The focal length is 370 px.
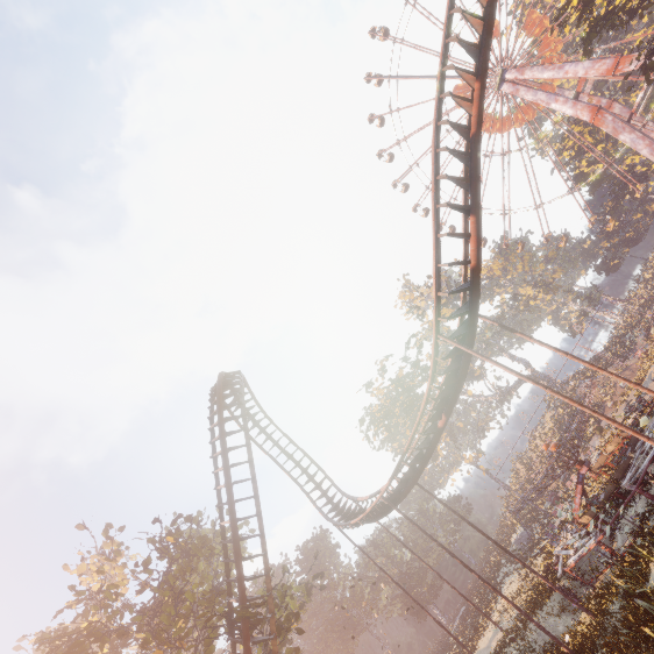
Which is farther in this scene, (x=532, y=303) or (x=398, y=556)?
(x=398, y=556)

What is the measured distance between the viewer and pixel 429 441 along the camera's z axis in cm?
1835

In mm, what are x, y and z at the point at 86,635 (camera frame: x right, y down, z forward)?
(-11334, 14613, 17035)

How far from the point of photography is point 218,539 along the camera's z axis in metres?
25.1

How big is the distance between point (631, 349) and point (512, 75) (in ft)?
123

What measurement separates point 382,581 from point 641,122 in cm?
7411

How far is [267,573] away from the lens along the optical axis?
58.9 ft

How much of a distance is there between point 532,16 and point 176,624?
64.2m

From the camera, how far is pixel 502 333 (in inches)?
2216

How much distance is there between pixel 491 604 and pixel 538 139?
51.3 m

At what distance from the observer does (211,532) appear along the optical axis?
2458cm

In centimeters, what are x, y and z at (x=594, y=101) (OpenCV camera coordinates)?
(3124, -2621, 4461)

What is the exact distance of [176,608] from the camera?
17.3m

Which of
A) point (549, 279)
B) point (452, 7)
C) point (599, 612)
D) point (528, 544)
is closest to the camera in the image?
point (452, 7)

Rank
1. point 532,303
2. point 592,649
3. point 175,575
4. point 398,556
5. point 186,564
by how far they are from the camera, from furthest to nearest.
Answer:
point 398,556, point 532,303, point 186,564, point 175,575, point 592,649

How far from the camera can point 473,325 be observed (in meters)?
13.6

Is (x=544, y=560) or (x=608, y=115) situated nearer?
(x=544, y=560)

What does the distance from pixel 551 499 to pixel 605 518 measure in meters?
21.6

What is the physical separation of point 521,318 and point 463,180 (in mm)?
64351

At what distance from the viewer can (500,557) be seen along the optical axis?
43629 mm

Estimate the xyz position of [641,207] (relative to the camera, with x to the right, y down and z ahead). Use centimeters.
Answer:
(5006, -1882, 6014)

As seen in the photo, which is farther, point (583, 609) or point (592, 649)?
point (583, 609)

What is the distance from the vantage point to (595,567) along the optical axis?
59.1ft
